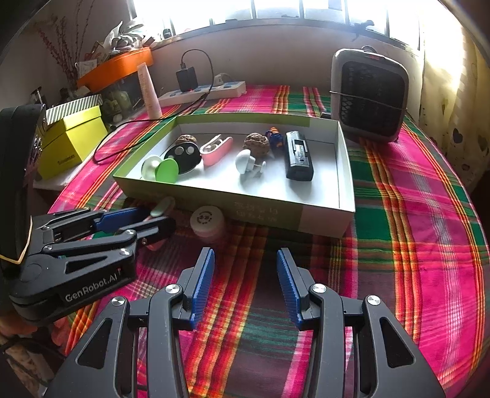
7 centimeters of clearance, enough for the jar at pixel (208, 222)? yes
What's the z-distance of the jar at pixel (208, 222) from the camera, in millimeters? 143 millimeters
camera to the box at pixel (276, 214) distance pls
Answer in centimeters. 13.8 centimeters
